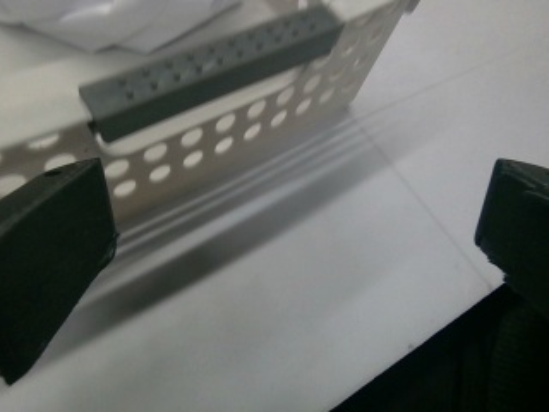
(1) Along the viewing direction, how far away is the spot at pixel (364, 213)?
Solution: Approx. 18.0 centimeters
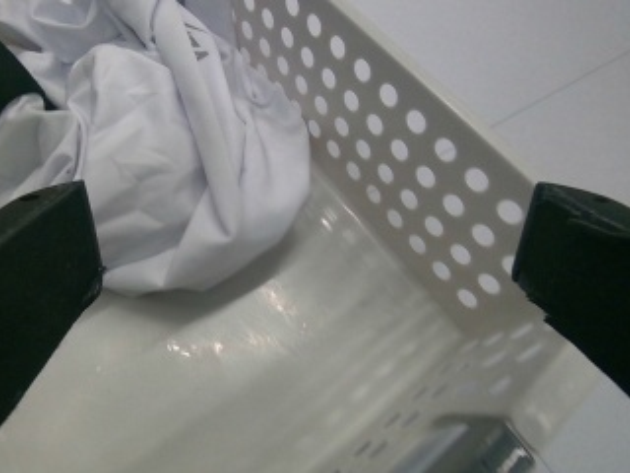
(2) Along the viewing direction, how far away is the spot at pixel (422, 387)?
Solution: Approx. 17.0 centimeters
